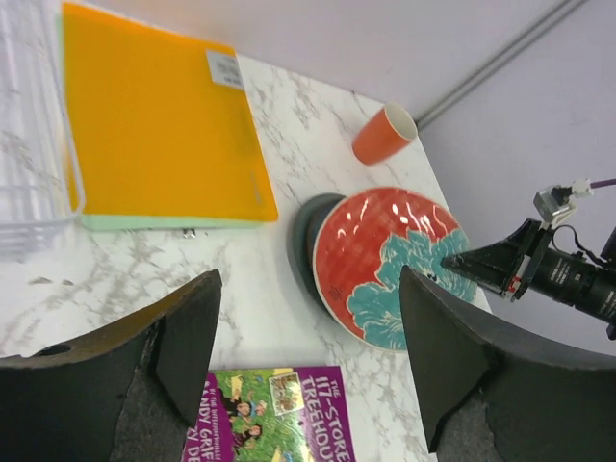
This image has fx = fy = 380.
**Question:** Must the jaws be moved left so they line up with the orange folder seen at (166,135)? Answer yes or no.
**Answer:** yes

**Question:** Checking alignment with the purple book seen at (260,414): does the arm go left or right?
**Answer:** left

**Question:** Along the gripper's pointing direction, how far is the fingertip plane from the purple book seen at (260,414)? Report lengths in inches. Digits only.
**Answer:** 0.8

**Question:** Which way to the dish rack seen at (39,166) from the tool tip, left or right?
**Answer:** left

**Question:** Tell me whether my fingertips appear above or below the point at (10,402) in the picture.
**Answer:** above

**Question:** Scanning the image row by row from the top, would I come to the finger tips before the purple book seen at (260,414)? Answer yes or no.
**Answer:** yes

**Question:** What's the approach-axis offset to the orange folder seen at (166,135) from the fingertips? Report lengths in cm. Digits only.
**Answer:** 31.1

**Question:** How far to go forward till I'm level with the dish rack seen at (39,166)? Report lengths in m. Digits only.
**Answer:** 0.214

